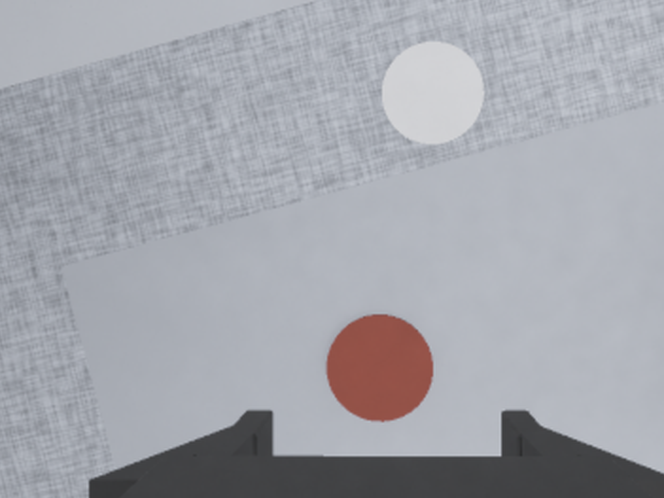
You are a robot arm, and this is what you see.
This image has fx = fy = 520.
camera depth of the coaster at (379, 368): 17.5 inches
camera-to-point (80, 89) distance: 19.1 inches
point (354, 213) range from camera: 17.7 inches
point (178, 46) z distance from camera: 18.6 inches
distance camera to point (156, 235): 18.9 inches
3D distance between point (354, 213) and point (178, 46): 8.3 inches
